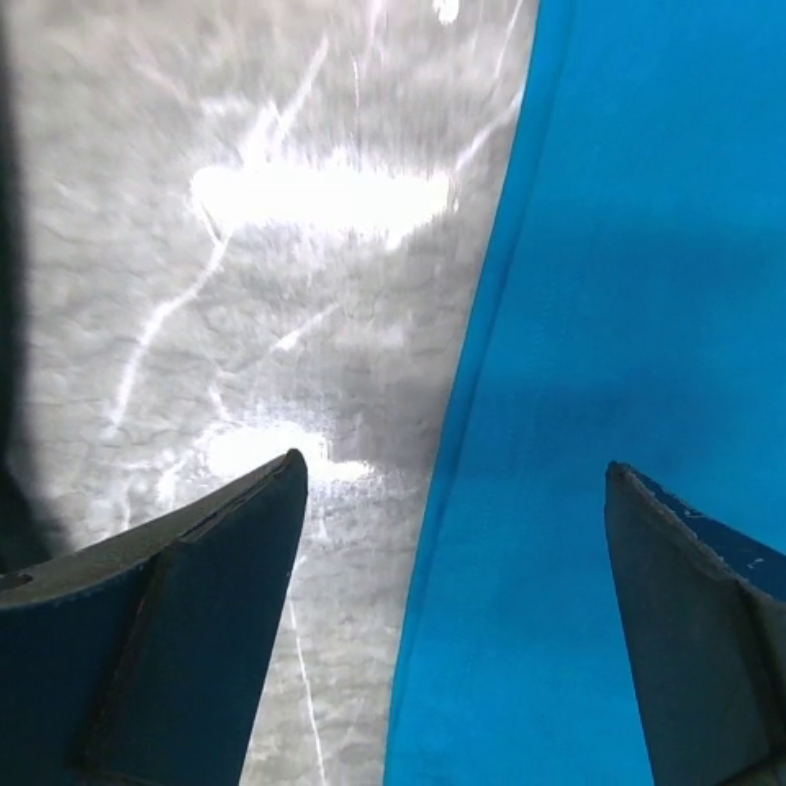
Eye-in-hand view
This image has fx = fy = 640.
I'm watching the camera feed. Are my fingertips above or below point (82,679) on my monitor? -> In the picture, the fingertips are above point (82,679).
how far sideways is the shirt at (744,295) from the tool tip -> Probably 8 cm right.
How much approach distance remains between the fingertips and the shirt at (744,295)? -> 6 cm or so.
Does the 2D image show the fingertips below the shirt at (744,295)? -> Yes.
